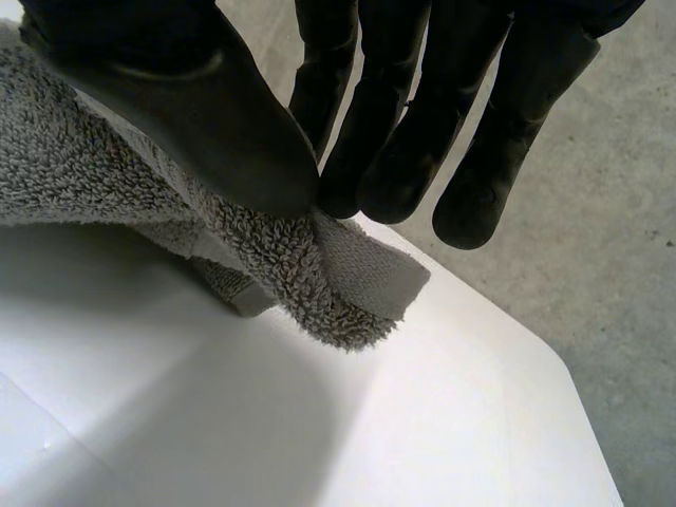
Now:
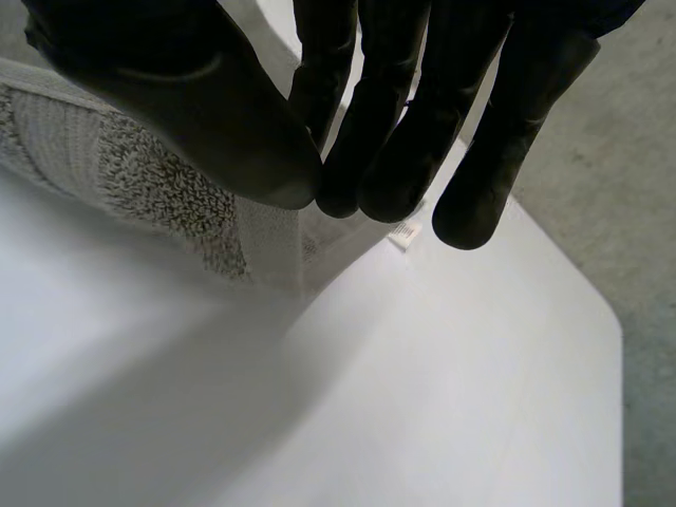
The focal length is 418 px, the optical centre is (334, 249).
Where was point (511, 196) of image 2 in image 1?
[424, 253]
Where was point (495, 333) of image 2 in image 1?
[458, 415]
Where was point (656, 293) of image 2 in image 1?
[585, 320]
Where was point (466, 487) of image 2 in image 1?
out of view
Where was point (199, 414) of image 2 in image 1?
out of view
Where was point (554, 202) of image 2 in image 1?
[466, 250]
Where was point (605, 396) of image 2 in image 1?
[586, 451]
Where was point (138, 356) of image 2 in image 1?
out of view
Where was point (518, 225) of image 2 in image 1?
[439, 281]
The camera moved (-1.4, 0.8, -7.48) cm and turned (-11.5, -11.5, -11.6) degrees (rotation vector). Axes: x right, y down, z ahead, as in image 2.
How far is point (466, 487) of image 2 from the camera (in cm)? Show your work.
Match in image 1: out of view, so can't triangulate
Depth ≈ 26.4 cm
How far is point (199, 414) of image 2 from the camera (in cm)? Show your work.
Match in image 1: out of view, so can't triangulate
Depth ≈ 19.9 cm
